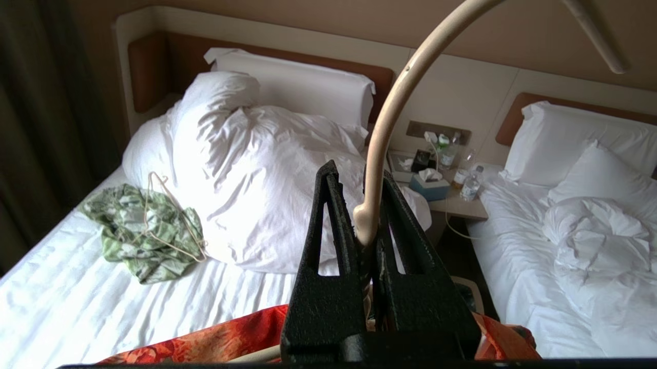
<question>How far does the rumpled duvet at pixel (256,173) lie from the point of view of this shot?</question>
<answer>101.1 cm.</answer>
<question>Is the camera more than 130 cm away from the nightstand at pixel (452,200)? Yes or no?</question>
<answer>Yes.</answer>
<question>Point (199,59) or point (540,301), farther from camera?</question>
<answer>Point (199,59).</answer>
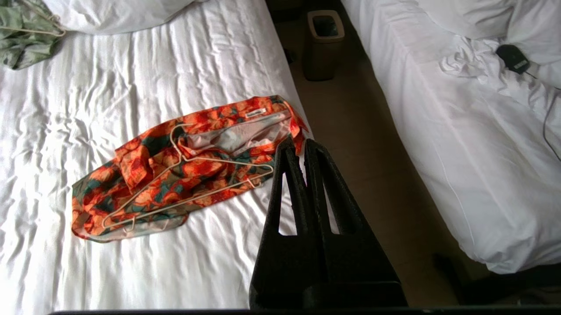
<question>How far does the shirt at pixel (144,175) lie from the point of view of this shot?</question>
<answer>66.5 cm.</answer>
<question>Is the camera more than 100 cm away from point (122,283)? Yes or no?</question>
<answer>No.</answer>
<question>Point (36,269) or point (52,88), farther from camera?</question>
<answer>Point (52,88).</answer>
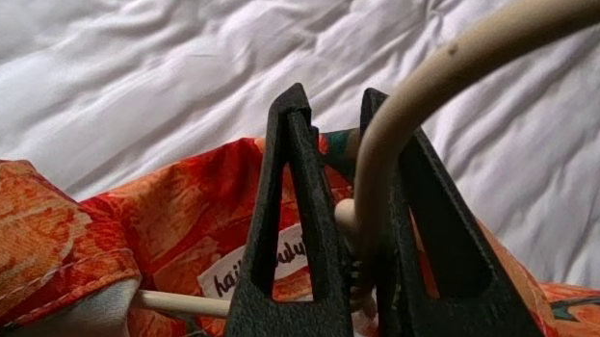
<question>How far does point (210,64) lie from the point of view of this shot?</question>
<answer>54.6 cm.</answer>
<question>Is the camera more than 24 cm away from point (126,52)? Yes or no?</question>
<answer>Yes.</answer>
